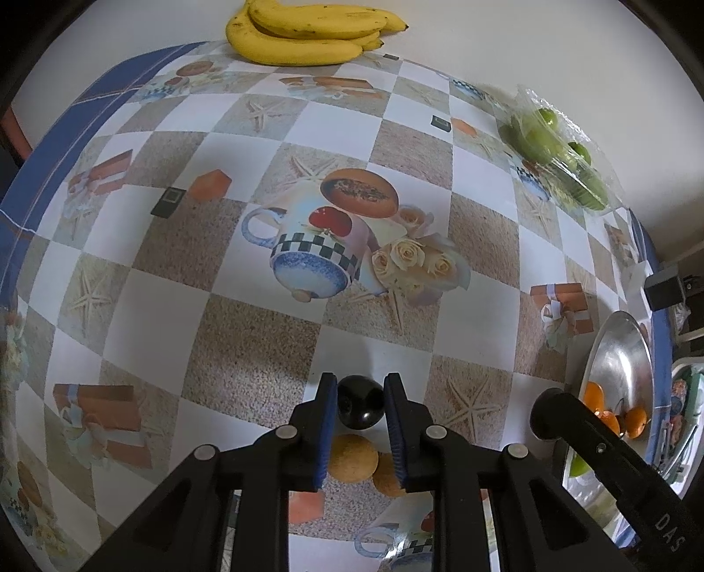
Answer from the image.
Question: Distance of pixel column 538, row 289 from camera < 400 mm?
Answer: Yes

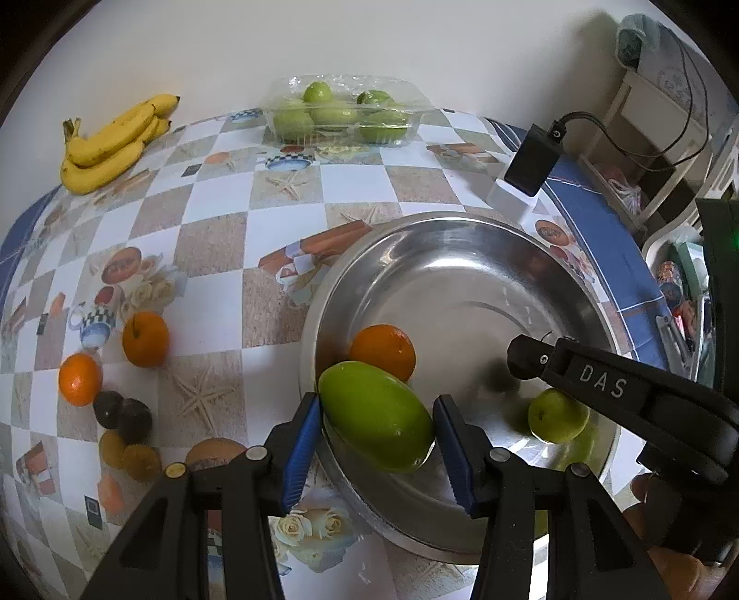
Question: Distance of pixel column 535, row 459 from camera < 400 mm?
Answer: Yes

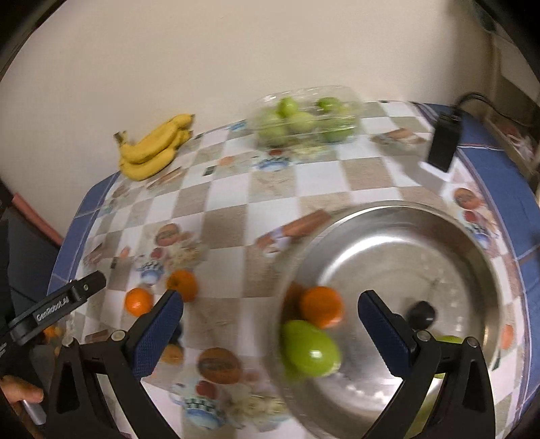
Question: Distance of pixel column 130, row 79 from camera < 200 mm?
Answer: No

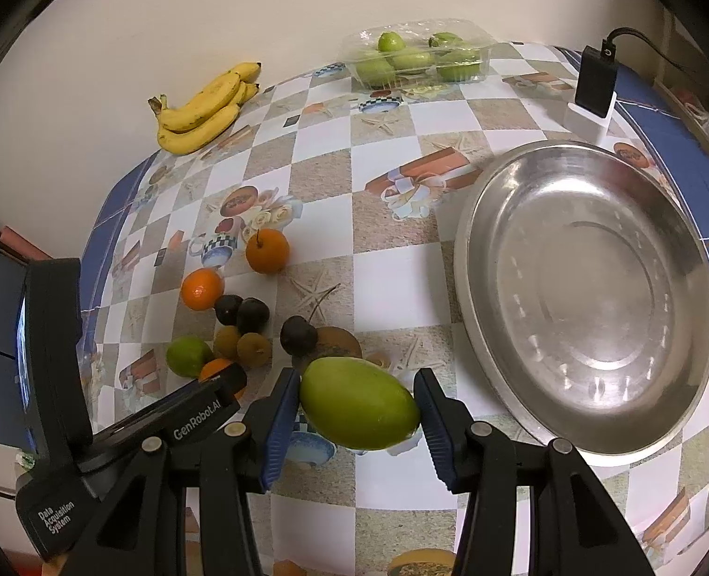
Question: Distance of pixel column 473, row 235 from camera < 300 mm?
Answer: Yes

